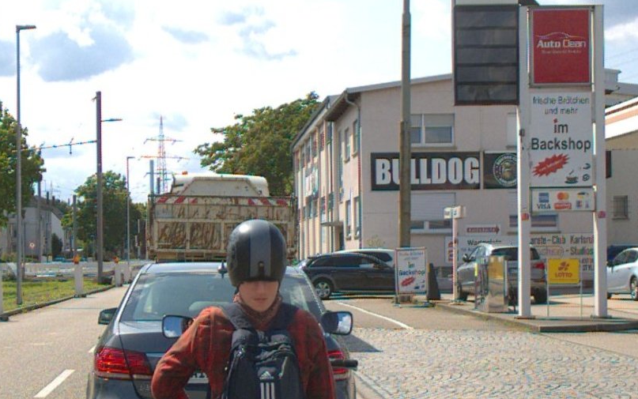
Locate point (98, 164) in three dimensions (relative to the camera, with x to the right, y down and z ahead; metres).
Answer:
(-12.05, -1.80, 69.44)

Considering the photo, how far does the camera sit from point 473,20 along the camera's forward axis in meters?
26.0

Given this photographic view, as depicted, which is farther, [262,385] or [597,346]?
[597,346]

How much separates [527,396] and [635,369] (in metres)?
2.80

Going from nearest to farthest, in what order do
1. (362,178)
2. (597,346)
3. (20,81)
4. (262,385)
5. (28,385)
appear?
(262,385), (28,385), (597,346), (20,81), (362,178)

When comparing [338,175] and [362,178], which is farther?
[338,175]

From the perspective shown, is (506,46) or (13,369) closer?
(13,369)

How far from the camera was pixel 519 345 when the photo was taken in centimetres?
1982

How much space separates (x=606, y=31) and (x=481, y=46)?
258 cm

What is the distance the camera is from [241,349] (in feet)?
15.3

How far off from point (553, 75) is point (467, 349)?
27.2 ft

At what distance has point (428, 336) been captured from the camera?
22.5 metres

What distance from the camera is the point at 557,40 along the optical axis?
26.1m

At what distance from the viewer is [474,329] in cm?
2382

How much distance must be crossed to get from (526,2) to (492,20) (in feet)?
2.55

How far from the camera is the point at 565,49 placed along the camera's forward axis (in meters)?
26.1

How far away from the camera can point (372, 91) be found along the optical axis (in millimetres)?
50133

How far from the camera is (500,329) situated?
23560 mm

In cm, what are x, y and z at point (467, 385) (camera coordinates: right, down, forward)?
(170, 204, 1469)

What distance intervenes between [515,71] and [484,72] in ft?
2.03

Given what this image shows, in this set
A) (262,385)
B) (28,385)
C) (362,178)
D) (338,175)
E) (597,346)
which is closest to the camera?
(262,385)

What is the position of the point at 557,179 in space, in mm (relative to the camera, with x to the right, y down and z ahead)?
(4801, -374, 26122)

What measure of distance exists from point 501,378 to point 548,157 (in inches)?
457
